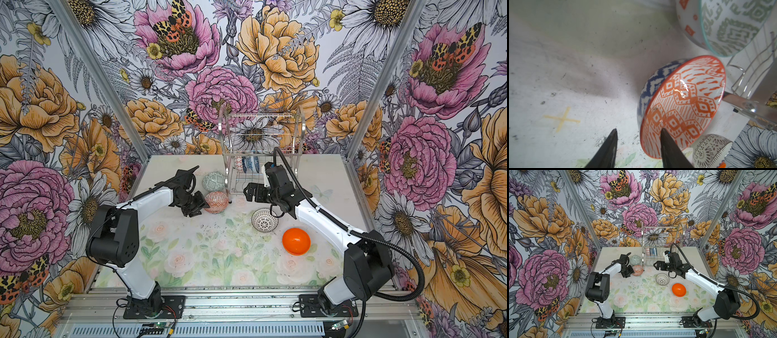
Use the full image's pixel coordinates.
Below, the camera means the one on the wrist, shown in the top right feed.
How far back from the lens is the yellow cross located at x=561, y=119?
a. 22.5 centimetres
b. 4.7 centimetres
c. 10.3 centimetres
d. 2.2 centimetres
c.
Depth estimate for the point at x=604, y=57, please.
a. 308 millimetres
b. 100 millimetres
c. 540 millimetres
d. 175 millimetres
b.
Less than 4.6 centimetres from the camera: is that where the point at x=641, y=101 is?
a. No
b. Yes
a.
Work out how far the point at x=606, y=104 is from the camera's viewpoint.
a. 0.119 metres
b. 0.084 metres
a.
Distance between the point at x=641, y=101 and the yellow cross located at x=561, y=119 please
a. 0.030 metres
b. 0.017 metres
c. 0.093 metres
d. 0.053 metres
c.
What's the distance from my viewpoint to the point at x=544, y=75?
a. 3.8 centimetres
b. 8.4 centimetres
b.
